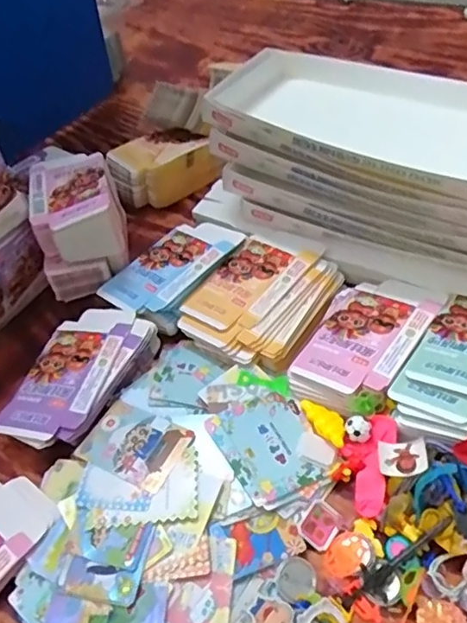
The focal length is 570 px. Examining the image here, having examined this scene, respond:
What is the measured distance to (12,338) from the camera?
2.006 ft

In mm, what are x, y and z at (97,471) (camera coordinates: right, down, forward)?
(-113, 132, 466)

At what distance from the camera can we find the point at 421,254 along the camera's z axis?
565mm

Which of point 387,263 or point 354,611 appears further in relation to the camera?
point 387,263

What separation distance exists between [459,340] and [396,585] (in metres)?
0.204

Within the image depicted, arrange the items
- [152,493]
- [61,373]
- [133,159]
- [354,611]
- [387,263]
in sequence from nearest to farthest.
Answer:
[354,611], [152,493], [61,373], [387,263], [133,159]

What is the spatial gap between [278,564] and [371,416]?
5.62 inches

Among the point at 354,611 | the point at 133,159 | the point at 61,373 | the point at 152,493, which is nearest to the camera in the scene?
the point at 354,611

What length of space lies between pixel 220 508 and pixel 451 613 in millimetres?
174

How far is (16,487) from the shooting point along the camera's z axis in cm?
48.1

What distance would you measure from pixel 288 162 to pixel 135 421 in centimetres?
29.7

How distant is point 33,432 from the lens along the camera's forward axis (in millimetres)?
486

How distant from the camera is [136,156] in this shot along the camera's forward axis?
0.733 meters

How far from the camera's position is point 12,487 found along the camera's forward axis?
480mm

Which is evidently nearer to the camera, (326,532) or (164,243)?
(326,532)

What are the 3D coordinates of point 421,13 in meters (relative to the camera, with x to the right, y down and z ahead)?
(0.343, -0.543, 1.050)

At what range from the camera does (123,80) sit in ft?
3.191

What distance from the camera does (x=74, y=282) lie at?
609 millimetres

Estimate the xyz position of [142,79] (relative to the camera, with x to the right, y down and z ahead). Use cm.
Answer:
(-16.1, -41.0, 100.3)

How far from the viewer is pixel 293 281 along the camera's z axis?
22.47 inches

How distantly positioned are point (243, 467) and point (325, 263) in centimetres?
23.4
